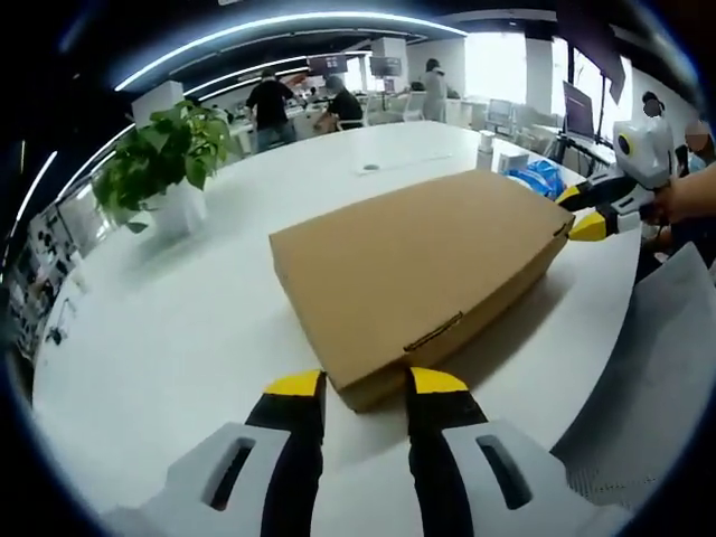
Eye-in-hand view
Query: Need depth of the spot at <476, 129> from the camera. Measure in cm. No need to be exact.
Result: 387 centimeters
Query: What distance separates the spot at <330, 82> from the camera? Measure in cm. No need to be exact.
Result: 216 centimeters
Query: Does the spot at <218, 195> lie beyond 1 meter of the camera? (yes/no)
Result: no
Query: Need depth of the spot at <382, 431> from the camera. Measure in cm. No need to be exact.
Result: 15 centimeters
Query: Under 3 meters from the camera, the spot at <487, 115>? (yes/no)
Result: no
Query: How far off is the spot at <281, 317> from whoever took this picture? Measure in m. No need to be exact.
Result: 0.25 meters
